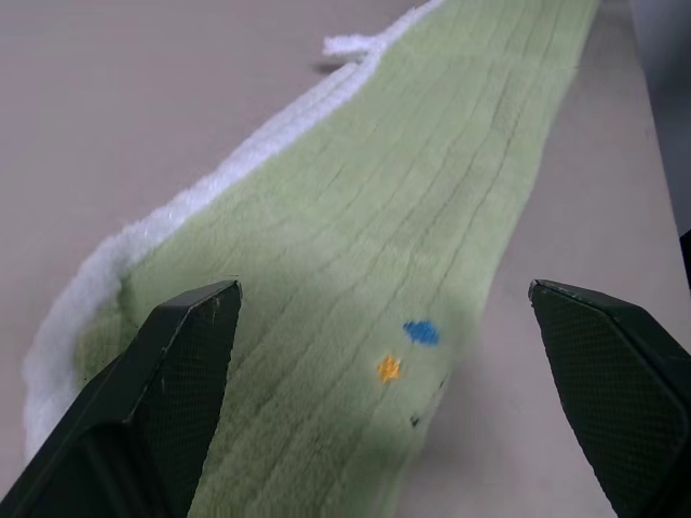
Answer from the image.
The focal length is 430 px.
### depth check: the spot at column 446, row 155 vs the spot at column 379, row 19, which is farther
the spot at column 379, row 19

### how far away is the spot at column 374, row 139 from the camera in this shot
20 centimeters

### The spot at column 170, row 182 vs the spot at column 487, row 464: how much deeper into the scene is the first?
6 centimeters

